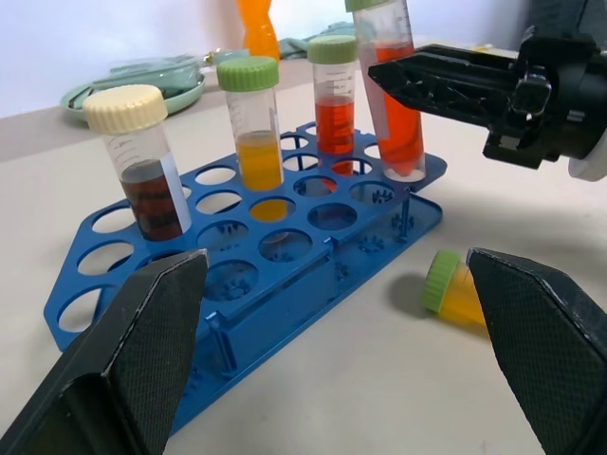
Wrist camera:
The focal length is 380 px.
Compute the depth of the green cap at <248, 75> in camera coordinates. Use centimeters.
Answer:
19.2 centimeters.
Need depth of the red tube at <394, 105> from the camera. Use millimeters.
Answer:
211 millimeters.
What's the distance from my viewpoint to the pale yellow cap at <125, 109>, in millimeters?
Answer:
158 millimeters.
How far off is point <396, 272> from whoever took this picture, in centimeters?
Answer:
23.2 centimeters.
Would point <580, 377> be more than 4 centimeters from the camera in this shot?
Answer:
Yes.
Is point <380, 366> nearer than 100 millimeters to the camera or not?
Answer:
No.
